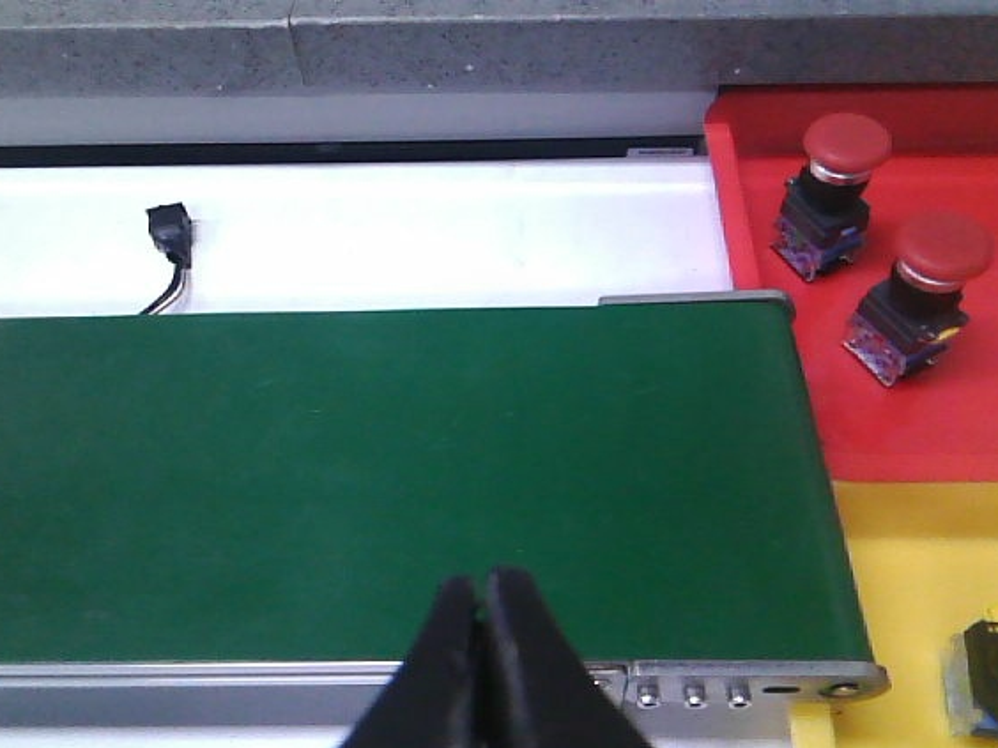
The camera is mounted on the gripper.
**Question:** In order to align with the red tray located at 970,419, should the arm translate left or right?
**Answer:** right

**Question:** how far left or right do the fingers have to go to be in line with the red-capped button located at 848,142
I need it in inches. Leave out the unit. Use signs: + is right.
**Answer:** +6.4

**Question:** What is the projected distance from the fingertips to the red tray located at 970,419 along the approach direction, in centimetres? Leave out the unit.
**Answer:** 27.2

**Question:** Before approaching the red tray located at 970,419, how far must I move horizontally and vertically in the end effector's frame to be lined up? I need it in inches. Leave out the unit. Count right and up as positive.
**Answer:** [+8.5, -3.0]

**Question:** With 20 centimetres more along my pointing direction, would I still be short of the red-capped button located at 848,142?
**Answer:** Yes

